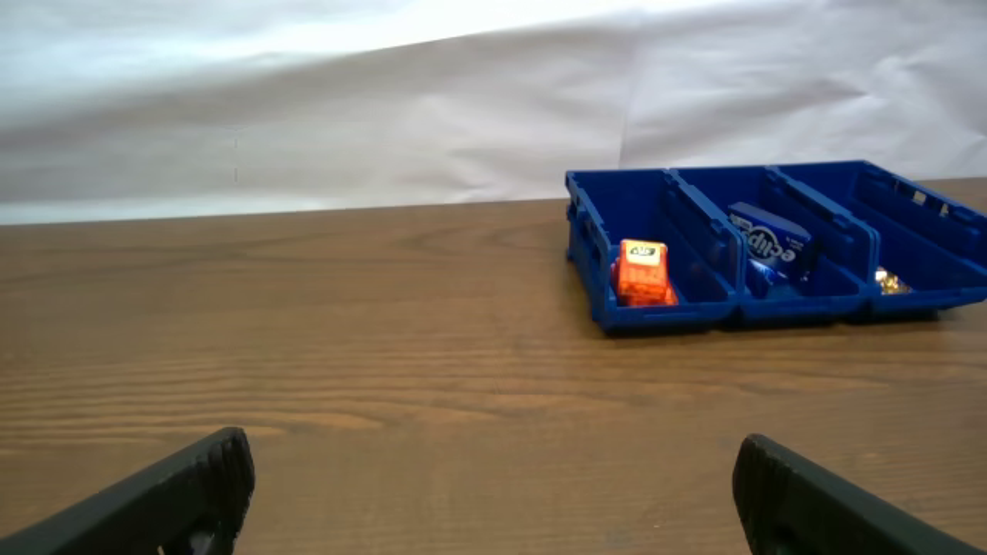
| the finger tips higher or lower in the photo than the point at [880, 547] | higher |
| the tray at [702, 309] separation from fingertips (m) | 0.315 |
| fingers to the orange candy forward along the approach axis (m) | 0.287 |
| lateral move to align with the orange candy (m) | right: 0.107 |
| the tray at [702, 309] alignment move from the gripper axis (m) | right: 0.145, down: 0.110 |
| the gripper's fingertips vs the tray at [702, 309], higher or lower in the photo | lower |
